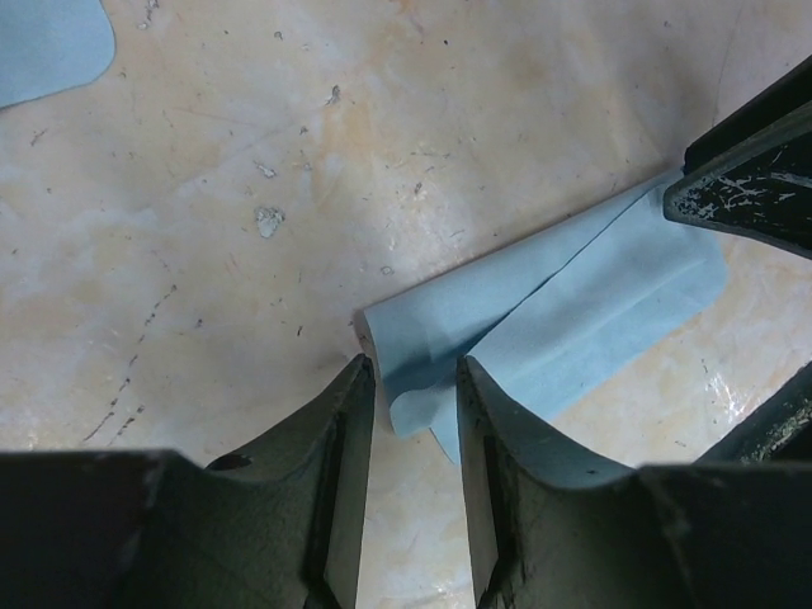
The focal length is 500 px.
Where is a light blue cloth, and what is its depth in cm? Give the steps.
Pixel: (553, 311)
Edge pixels: (515, 245), (583, 396)
Span in the image = sqrt((583 - 515)^2 + (396 - 245)^2) = 166 px
Physical span: about 6.1 cm
Depth = focal length * physical span / span in the image = 500 * 6.1 / 166 = 18.4 cm
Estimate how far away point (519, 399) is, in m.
0.173
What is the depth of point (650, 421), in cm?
19.2
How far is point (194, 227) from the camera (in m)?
0.141
